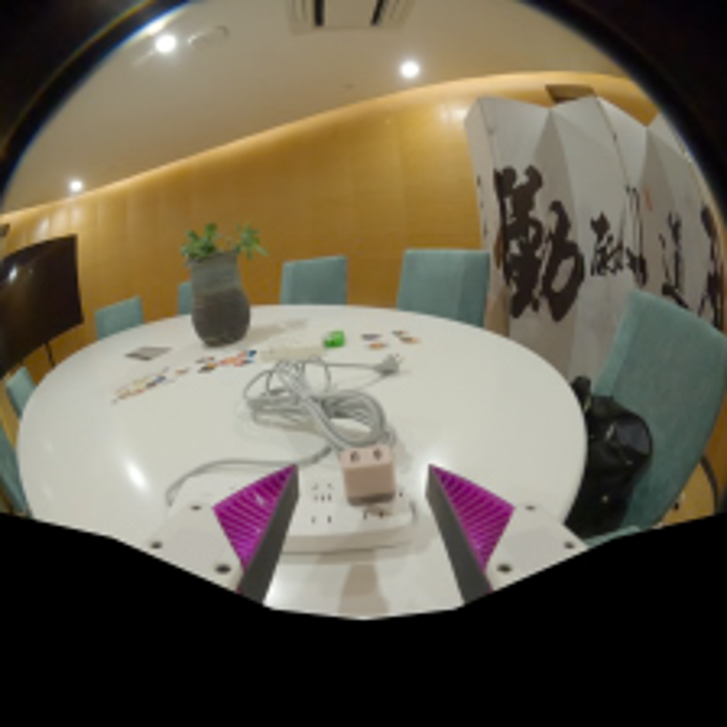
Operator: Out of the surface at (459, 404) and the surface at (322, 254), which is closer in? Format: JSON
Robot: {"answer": "surface at (459, 404)"}
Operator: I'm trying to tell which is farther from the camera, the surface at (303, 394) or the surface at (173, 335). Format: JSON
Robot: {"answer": "surface at (173, 335)"}
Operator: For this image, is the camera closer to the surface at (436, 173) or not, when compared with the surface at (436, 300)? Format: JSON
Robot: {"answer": false}
